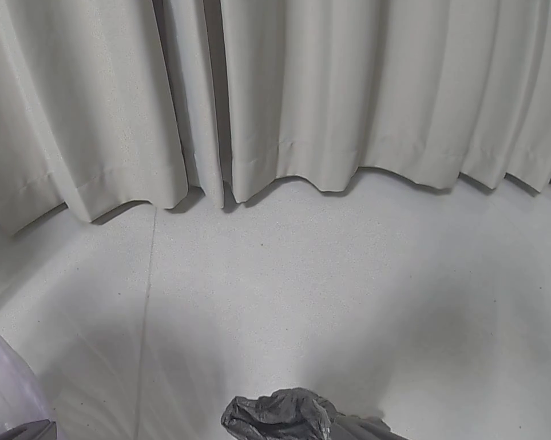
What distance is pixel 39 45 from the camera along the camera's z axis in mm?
336

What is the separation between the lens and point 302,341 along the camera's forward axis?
371mm

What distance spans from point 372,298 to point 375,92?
1.266ft

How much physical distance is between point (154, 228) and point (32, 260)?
0.261 meters

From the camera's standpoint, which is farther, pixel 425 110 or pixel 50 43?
pixel 425 110

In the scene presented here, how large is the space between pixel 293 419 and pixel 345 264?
355 mm

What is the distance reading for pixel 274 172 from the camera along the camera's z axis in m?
0.615

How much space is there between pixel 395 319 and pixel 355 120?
1.135 ft

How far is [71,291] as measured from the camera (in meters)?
0.400

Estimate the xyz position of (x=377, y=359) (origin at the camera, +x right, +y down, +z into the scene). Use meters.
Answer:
(0.139, 0.170, 0.358)

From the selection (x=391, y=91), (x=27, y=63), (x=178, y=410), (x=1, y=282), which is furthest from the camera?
(x=391, y=91)

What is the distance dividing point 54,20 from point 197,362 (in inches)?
21.74

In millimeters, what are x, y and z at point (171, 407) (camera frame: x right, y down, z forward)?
(-111, 214, 280)

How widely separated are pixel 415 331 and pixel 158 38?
556mm

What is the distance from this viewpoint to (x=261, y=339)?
0.368 m

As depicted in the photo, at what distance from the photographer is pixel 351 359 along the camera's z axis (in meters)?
0.356

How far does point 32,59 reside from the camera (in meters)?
0.335

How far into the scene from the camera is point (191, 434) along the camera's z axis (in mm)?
259

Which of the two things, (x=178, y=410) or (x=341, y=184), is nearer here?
(x=178, y=410)

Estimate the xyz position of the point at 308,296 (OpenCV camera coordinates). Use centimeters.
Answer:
(5.0, 10.9, 43.3)

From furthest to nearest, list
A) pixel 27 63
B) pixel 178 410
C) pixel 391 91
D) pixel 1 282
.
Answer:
1. pixel 391 91
2. pixel 1 282
3. pixel 27 63
4. pixel 178 410

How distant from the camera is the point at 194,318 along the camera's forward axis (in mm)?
385
